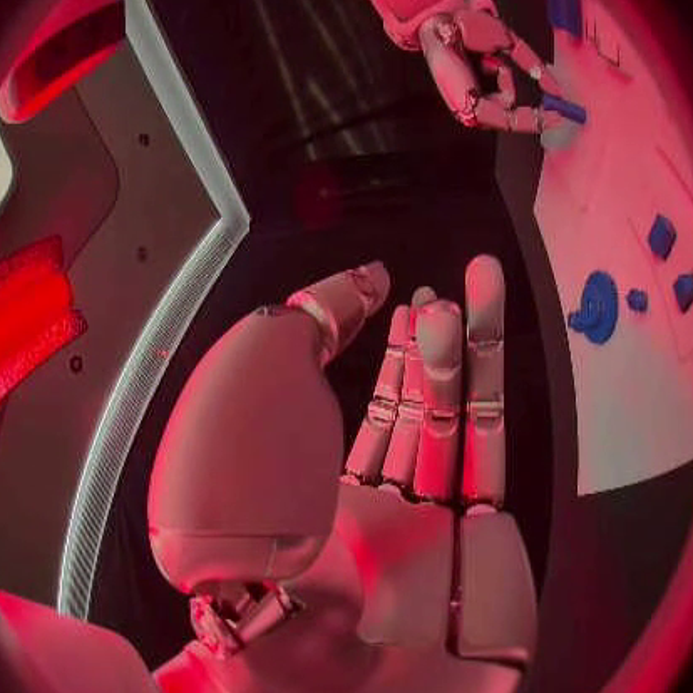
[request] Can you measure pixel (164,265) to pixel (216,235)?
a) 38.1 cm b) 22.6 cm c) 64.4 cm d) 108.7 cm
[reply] a
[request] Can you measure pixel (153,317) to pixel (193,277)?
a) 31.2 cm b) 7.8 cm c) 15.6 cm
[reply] a
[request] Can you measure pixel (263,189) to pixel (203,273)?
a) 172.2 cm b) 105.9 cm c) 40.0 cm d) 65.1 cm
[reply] d
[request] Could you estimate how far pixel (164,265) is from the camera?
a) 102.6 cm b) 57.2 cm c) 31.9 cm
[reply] a
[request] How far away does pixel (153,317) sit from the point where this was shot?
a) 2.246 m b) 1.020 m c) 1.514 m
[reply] b
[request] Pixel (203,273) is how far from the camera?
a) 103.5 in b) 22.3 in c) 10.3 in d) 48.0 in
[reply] d
